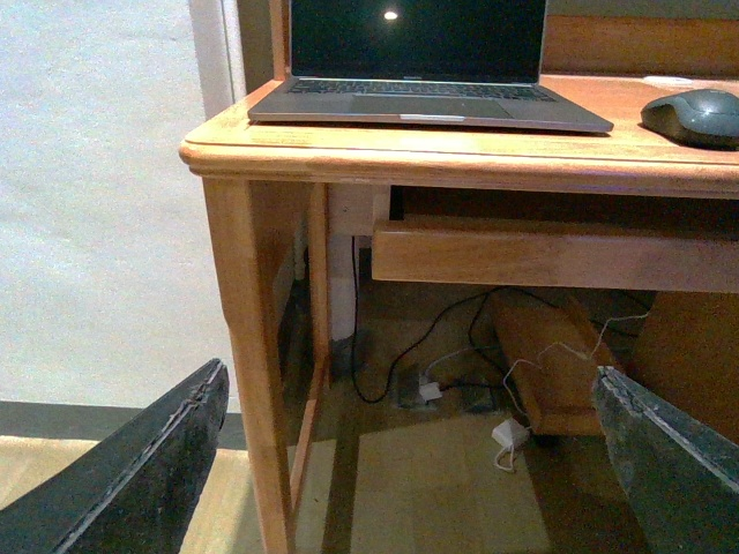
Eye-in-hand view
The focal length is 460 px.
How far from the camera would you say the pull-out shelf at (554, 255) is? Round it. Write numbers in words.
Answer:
Fourteen inches
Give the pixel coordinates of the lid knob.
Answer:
Lid knob not found
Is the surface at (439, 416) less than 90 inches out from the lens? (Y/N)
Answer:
Y
